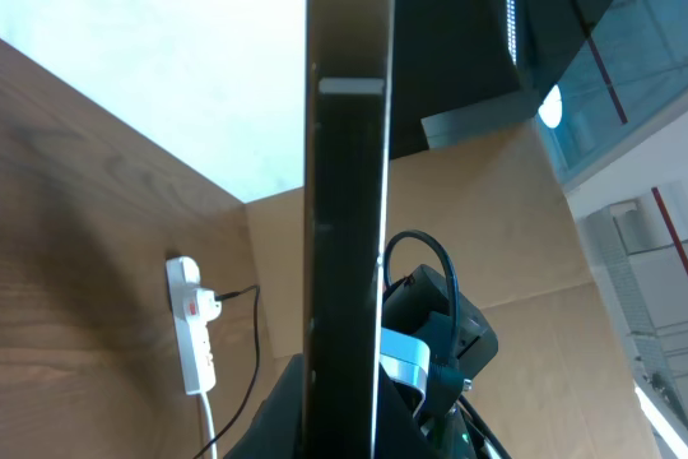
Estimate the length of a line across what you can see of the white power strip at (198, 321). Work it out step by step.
True size: about 20.4 cm
Edges: (188, 258), (209, 389)
Apparent size = sqrt((209 - 188)^2 + (389 - 258)^2) = 133 px
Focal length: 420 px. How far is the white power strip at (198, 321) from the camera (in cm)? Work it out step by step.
Distance from the camera = focal length * true size / apparent size = 420 * 20.4 / 133 = 64.4 cm
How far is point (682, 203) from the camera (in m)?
2.874
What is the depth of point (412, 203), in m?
1.009
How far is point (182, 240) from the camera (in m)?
0.718
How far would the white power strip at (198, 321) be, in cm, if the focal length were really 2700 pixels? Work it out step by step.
Distance from the camera = focal length * true size / apparent size = 2700 * 20.4 / 133 = 414.1 cm
